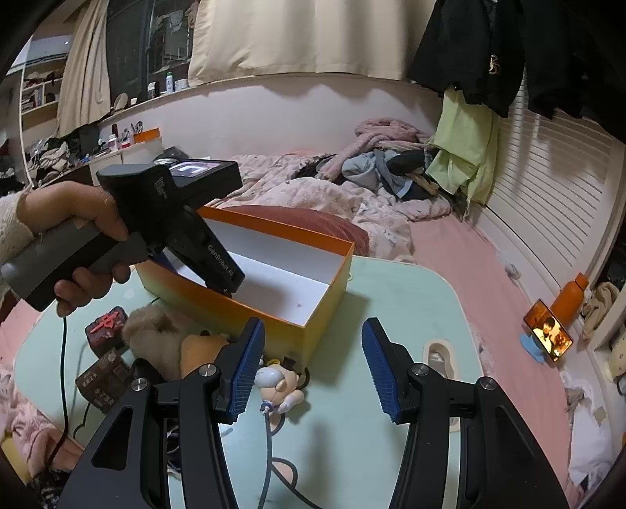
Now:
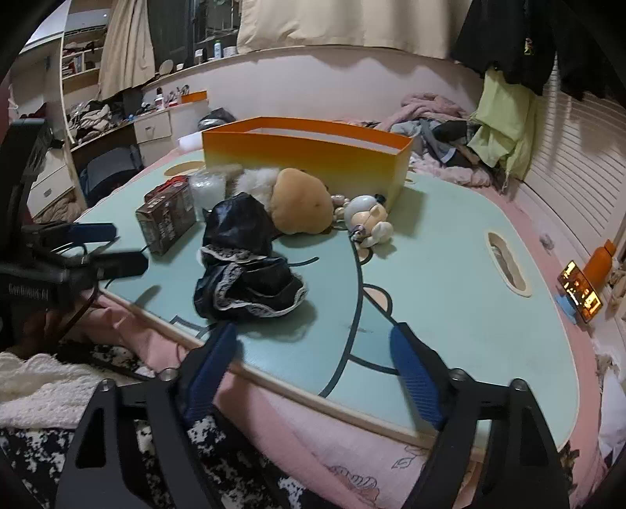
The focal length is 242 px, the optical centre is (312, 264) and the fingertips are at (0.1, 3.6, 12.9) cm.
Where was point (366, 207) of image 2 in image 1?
[272, 383]
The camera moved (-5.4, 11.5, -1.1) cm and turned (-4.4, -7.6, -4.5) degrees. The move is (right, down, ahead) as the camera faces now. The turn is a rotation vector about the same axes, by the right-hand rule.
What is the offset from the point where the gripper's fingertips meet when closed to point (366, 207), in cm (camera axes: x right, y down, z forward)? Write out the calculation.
In image 1: (272, 383)
Lens distortion: significant, but it mostly cancels in the depth
With the camera's turn undone = (272, 383) rotated by (4.4, 7.6, 4.5) degrees = (297, 357)
Parallax in y = 357 - 207 = 150 px
Pixels from centre = 357 - 264 = 93 px
Depth = (focal length * move down - pixels from centre * move ahead) / parallax = (242 * 11.5 - 93 * (-1.1)) / 150 = (2783 - (-102.3)) / 150 = 2885.3 / 150 = 19.2 cm
Right of the camera: about 4.4 cm
Down from the camera: about -4.7 cm
Offset = (right, down, depth) - fingertips = (4.4, -4.7, 19.2) - (0.1, 3.6, 12.9) = (4.3, -8.3, 6.3) cm
Between the fingers? no
